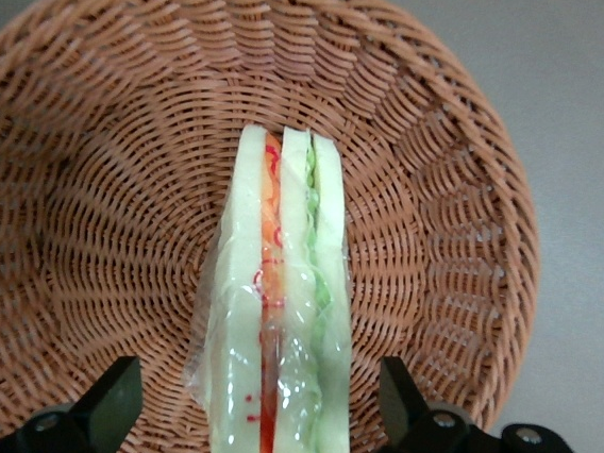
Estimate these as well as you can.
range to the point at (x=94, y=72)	18.8 cm
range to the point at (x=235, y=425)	12.9 cm
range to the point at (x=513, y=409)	25.9 cm
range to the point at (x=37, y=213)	21.8 cm
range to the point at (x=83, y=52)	18.0 cm
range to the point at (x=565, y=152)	23.9 cm
